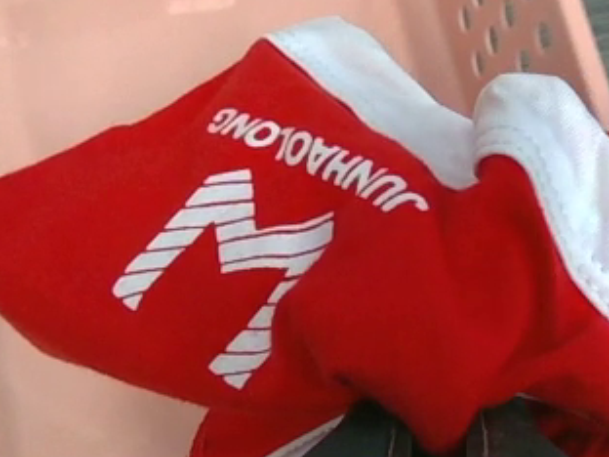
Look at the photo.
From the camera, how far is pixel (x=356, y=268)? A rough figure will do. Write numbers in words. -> Eleven centimetres.
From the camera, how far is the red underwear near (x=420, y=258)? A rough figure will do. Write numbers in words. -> Eleven centimetres.
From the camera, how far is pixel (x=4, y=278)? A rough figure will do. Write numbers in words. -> Fourteen centimetres.
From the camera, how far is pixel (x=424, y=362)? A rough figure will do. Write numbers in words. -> Ten centimetres.
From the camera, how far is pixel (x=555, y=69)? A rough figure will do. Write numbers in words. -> Twenty centimetres.
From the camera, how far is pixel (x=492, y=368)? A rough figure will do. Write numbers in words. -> Ten centimetres.
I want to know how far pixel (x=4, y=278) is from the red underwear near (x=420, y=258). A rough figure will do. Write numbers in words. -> Seven centimetres.
